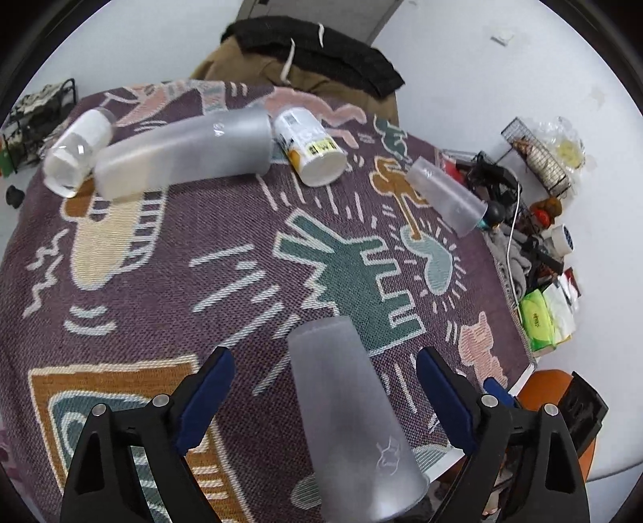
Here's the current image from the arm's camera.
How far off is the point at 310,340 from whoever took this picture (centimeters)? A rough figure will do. about 17 cm
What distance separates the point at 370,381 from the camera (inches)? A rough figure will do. about 6 in
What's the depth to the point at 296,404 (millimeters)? about 188 mm
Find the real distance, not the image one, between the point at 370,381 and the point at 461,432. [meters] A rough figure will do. about 0.10 m
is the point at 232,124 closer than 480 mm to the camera yes
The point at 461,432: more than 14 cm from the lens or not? no
